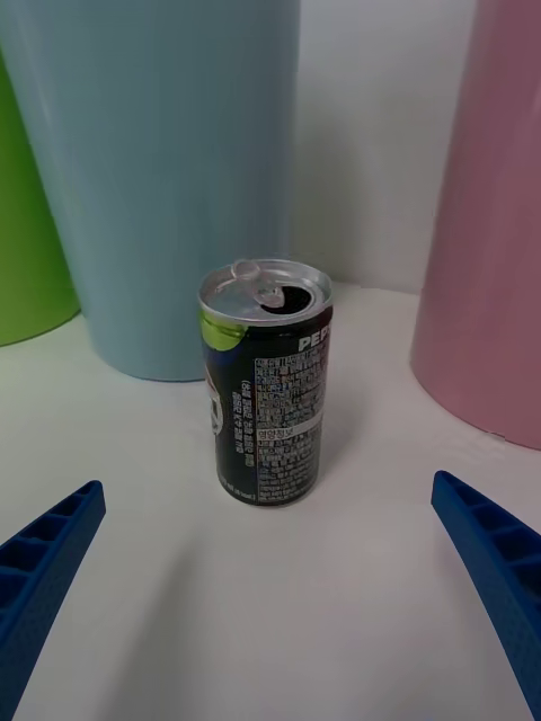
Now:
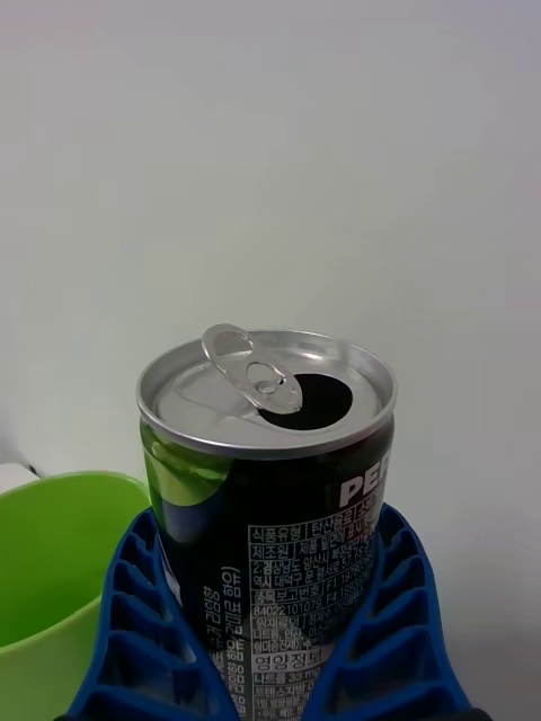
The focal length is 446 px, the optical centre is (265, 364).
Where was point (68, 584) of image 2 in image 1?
out of view
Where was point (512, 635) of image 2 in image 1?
[368, 98]
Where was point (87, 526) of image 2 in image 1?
out of view
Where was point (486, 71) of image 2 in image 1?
out of view
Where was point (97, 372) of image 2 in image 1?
out of view
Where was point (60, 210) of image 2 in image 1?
out of view
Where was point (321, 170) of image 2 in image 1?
out of view
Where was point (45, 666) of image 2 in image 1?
out of view
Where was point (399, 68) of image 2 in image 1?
out of view
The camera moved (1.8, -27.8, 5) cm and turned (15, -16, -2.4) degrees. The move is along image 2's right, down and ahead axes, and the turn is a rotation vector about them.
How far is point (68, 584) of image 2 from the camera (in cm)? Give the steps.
In image 1: out of view, so can't triangulate
Depth ≈ 38.5 cm
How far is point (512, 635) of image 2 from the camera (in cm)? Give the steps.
In image 1: (368, 98)
Lens distortion: too large to triangulate
Depth ≈ 27.8 cm
